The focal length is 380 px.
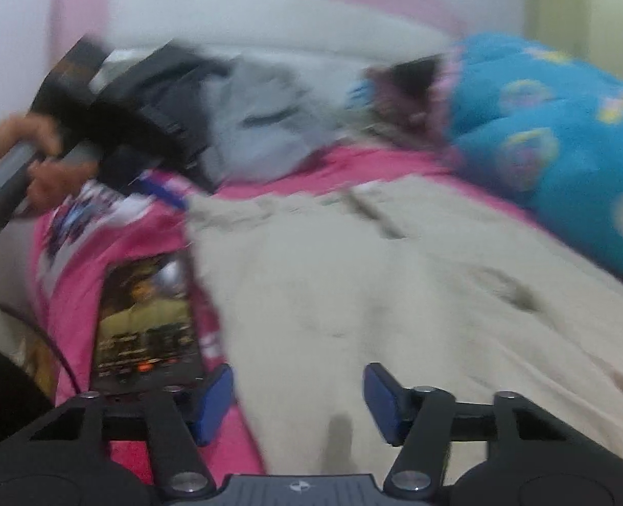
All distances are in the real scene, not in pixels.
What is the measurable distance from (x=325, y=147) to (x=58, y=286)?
0.488 meters

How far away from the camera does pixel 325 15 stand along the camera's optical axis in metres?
1.009

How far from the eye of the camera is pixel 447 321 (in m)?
0.272

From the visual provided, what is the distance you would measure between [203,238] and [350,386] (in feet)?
0.631

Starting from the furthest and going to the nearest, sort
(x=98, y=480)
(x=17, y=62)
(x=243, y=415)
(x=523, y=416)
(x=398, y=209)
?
(x=17, y=62) > (x=398, y=209) > (x=243, y=415) > (x=523, y=416) > (x=98, y=480)

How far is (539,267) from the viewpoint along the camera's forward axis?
384 mm

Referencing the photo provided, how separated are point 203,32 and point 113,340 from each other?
2.909 feet

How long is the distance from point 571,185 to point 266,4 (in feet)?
2.911

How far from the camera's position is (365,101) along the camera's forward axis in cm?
110.4

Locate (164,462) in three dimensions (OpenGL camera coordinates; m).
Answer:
(-0.027, -0.038, -0.060)

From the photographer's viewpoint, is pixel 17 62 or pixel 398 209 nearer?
pixel 398 209

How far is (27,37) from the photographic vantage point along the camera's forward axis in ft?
2.101

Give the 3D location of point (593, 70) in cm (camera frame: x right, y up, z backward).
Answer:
(66.8, 44.8, -65.4)

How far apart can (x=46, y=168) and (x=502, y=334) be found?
1.193 feet

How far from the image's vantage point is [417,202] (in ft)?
1.675

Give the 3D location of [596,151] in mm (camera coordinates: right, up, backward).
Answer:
(408, 154, -428)

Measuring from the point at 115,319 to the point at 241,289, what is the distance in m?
0.095

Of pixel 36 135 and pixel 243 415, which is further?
pixel 36 135

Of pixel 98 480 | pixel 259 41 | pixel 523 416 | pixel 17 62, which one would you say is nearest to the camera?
pixel 98 480

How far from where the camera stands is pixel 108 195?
0.464m

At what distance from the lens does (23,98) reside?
69.4 cm

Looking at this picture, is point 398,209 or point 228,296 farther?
point 398,209

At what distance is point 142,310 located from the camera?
0.846 ft
